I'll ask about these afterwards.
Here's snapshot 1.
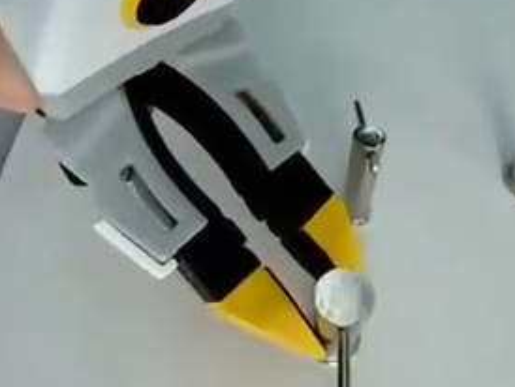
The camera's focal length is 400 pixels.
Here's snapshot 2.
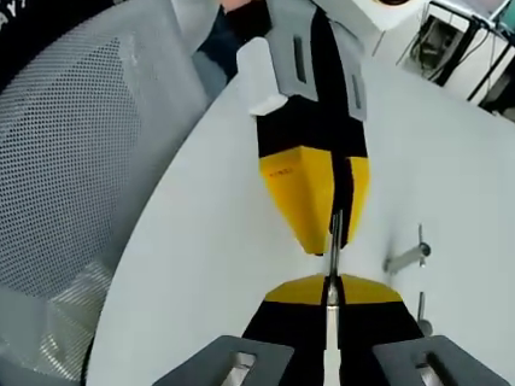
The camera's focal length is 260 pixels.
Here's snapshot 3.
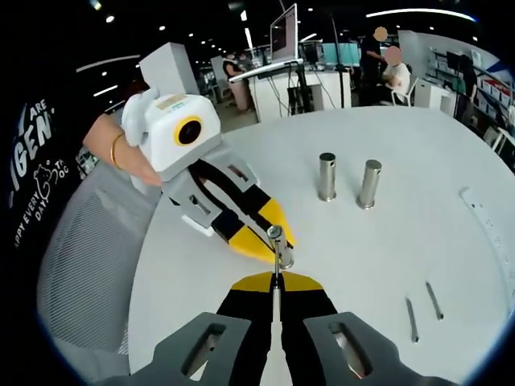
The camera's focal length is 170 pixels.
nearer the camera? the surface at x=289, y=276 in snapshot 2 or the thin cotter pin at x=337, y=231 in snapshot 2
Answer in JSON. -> {"value": "thin cotter pin at x=337, y=231 in snapshot 2"}
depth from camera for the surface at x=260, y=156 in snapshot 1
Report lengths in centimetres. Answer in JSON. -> {"value_cm": 14.6}
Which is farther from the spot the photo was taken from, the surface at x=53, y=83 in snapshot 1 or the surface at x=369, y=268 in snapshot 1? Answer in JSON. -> {"value": "surface at x=369, y=268 in snapshot 1"}
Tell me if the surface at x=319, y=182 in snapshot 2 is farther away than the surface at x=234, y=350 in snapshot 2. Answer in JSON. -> {"value": true}
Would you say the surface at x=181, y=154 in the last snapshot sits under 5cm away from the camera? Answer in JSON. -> {"value": false}
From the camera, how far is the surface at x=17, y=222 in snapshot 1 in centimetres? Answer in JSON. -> {"value_cm": 23.3}
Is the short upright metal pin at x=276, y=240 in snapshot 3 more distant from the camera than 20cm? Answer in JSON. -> {"value": false}
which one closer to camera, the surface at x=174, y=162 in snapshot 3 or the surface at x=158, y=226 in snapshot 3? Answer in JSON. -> {"value": "surface at x=174, y=162 in snapshot 3"}
